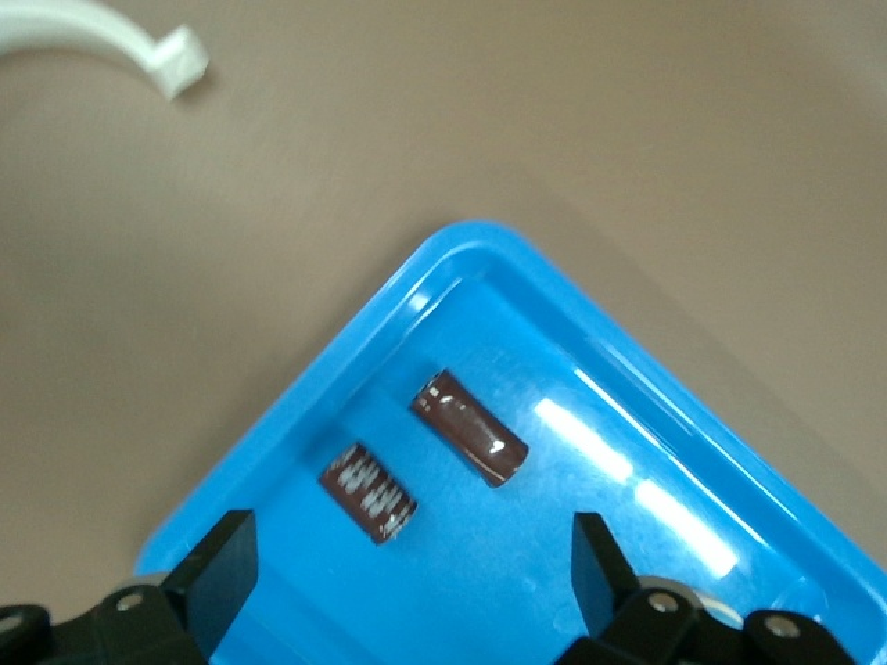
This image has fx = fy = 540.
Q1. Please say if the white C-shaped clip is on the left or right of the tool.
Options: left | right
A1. left

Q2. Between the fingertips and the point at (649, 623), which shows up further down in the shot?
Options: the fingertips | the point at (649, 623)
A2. the point at (649, 623)

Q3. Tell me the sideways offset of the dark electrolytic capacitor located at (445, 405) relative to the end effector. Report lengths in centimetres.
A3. Right by 0.9 cm.

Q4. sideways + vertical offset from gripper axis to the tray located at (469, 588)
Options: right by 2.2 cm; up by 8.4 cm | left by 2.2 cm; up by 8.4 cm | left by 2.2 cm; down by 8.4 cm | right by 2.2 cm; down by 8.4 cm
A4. right by 2.2 cm; down by 8.4 cm

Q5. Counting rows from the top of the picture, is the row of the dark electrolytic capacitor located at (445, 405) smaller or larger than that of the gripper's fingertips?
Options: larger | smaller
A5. smaller

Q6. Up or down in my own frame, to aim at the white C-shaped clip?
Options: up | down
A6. up

